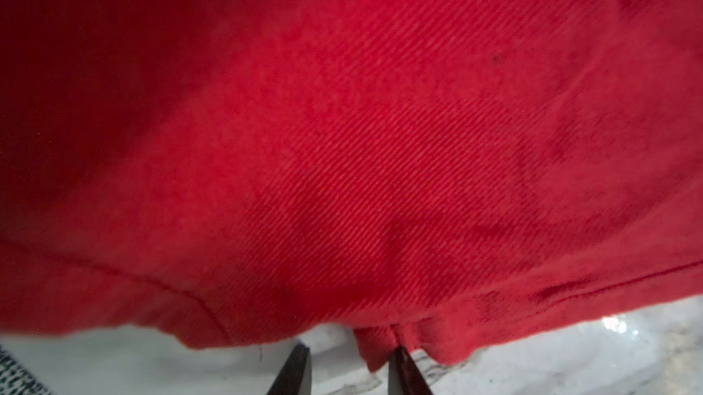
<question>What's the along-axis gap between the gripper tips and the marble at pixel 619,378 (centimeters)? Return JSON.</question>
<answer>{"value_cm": 1.1}</answer>
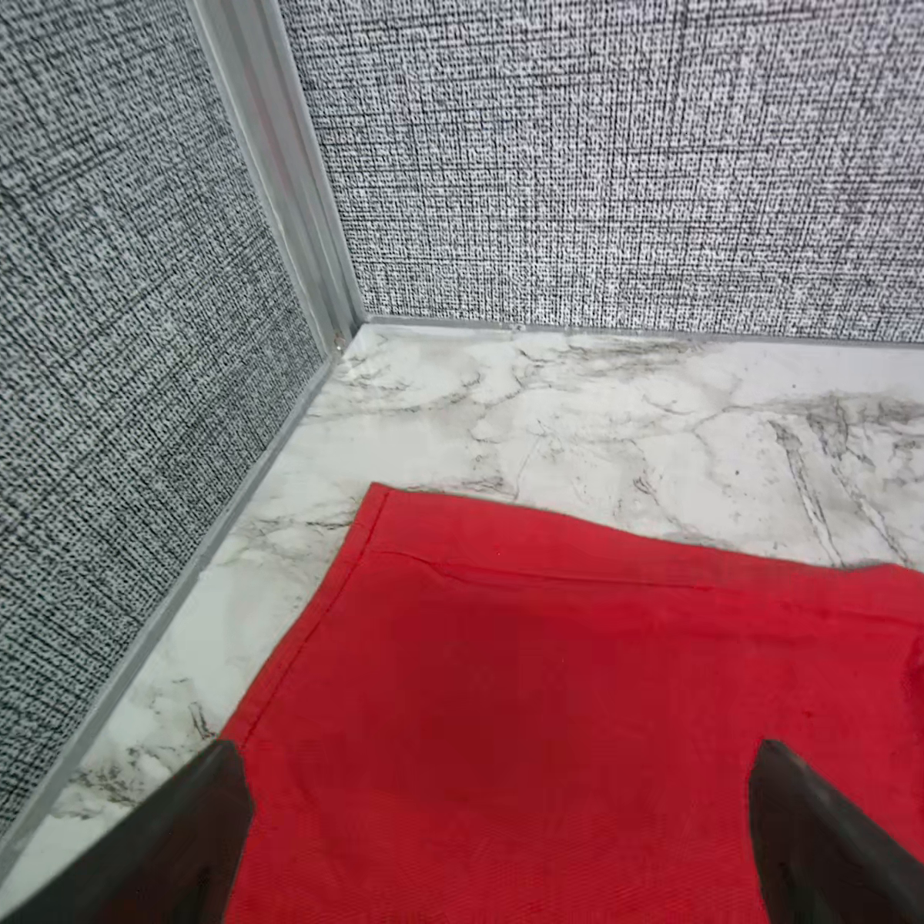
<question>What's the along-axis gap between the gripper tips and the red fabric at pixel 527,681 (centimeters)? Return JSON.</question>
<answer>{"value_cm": 11.0}</answer>
